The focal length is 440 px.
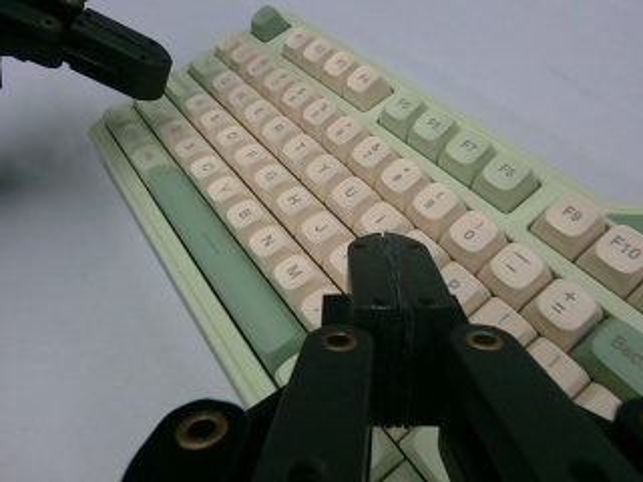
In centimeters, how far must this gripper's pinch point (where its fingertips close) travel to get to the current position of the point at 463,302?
4.4

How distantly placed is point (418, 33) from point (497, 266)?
0.209 metres

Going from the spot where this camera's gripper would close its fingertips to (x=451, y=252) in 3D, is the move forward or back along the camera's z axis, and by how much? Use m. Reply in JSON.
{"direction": "forward", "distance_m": 0.041}

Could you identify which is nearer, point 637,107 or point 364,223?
point 364,223

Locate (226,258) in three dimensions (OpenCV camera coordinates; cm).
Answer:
(-3.7, 0.7, 17.3)

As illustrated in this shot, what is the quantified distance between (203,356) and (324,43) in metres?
0.167

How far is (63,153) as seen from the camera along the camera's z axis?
28.5 centimetres

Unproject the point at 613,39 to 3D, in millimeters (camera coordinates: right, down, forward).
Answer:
(173, -119, 247)

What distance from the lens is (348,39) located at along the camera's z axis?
0.301 metres

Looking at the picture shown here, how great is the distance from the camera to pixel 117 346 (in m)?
0.193

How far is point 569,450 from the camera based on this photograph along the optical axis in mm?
45

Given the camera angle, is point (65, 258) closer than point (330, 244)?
No

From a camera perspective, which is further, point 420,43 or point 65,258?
point 420,43

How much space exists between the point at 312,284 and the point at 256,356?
0.032 m

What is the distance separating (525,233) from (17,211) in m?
0.270

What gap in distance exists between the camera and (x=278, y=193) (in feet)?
0.616

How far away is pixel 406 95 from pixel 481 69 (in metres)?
0.092

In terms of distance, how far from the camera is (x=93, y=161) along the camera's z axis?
273 millimetres

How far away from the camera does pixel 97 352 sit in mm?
193

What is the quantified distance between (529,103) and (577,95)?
25 mm

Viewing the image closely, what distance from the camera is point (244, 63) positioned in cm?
24.4

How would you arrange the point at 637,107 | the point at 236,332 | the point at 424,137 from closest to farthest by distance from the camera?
the point at 236,332 < the point at 424,137 < the point at 637,107

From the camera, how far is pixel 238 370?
0.152 m

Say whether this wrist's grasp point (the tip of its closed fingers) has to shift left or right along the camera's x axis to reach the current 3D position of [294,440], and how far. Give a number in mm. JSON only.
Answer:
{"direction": "left", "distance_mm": 18}

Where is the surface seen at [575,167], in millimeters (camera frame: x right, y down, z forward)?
(120, -35, 199)

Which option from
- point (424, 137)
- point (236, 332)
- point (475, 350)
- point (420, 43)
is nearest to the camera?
point (475, 350)

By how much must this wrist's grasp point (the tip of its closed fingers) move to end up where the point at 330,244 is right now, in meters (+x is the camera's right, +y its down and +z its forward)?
(-0.011, -0.005, 0.054)
